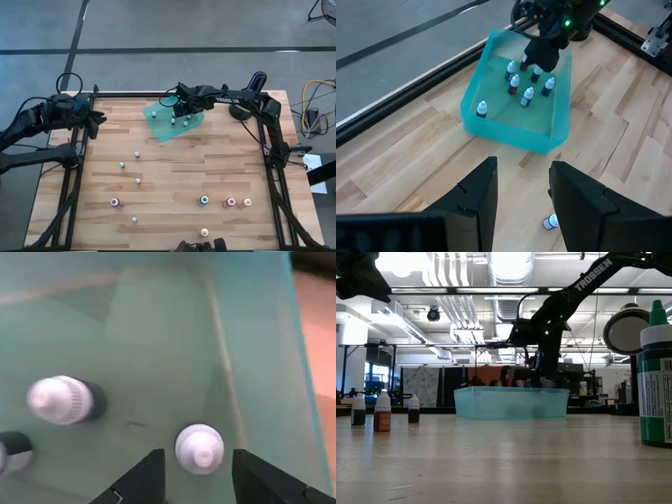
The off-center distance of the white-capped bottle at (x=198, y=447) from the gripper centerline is 3 millimetres to the left.
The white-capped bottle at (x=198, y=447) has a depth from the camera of 99 millimetres.
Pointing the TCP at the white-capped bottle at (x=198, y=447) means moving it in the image up.
